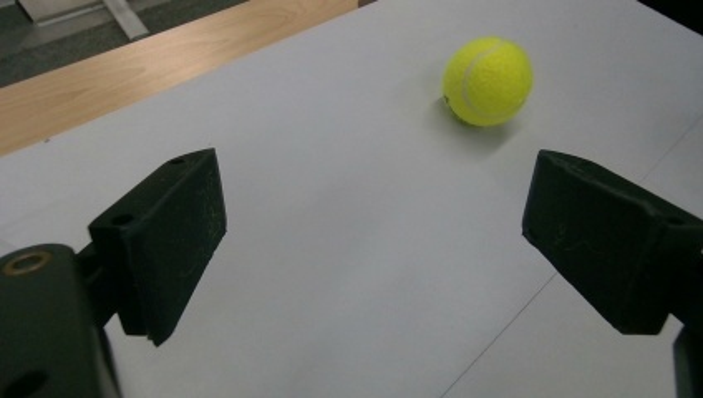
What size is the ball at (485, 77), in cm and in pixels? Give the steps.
True span ≈ 6.3 cm
Endpoints: (458, 50), (517, 110)
Span in the image = √((517 − 458)² + (110 − 50)²) = 84 px
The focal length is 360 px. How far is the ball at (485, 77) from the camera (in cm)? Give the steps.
Depth = focal length × true span / span in the image = 360 × 6.3 / 84 = 27.0 cm
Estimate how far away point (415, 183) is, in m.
0.263
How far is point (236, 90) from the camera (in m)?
0.300
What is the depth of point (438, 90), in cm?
31.9
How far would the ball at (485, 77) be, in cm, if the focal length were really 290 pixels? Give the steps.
Depth = focal length × true span / span in the image = 290 × 6.3 / 84 = 21.8 cm
